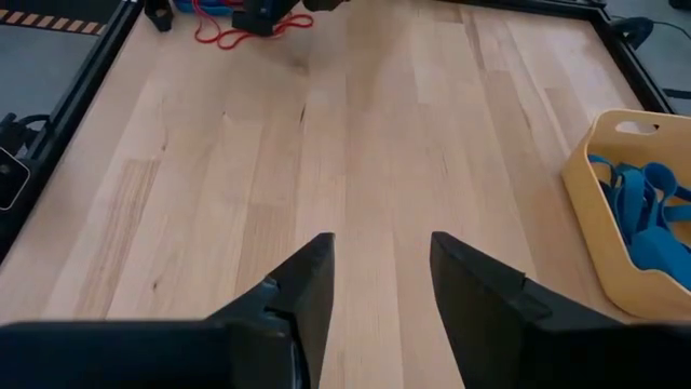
Q: Given 70 centimetres, is the surface at column 441, row 130 nearer the camera than that? Answer yes or no.
A: yes
Q: Work out how far the surface at column 224, row 327 is from the surface at column 86, row 290. Answer in centimetres. Tell me briefly.
A: Looks like 32.0 centimetres.
Q: Need to know the nearer one: the surface at column 387, row 298 or the surface at column 571, row 135. Tell me briefly.
A: The surface at column 387, row 298 is closer.
Q: I want to know how far the surface at column 224, row 327 is from the camera. Answer in centimetres. Tell me briefly.
A: 3.6 centimetres, roughly.
Q: How far is the surface at column 86, row 290 from where the picture was taken, in centimetres? Tell me briefly.
A: Depth: 28.0 centimetres.
